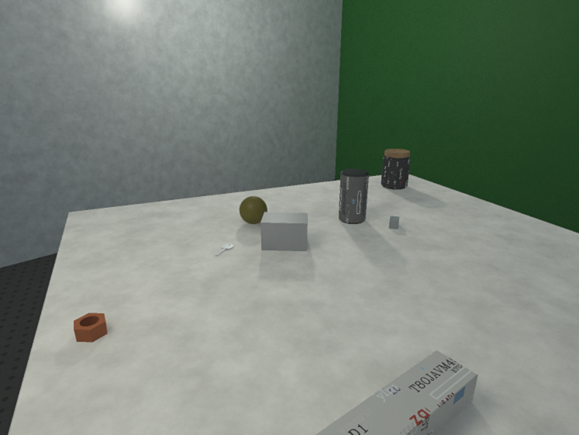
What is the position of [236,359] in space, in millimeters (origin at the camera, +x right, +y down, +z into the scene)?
(-68, 181, 499)

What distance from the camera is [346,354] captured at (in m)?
0.506

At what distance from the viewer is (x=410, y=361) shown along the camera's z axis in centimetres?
49.4

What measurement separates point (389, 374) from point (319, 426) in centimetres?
11.6

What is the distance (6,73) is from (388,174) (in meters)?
2.248

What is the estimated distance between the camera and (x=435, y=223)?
0.941 m

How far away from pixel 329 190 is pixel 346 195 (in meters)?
0.290

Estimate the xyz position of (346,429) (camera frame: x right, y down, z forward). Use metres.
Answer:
(0.051, 0.193, 0.355)

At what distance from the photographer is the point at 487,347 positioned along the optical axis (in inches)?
20.42

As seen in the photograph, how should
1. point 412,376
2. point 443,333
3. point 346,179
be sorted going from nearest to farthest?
point 412,376 < point 443,333 < point 346,179

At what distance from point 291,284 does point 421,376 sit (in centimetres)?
29.8

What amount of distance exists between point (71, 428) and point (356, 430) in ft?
0.950

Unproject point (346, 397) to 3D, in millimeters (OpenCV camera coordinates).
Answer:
(65, 203, 440)

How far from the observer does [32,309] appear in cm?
200.9

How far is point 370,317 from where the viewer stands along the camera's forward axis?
0.583 m

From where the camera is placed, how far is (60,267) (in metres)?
0.735

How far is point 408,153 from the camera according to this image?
46.48 inches

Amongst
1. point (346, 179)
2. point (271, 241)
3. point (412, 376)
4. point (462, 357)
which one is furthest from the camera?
point (346, 179)

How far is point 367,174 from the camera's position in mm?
909

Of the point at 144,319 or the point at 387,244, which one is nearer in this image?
the point at 144,319

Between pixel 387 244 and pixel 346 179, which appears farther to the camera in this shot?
pixel 346 179

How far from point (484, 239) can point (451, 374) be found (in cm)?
51.1

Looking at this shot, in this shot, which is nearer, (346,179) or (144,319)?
(144,319)
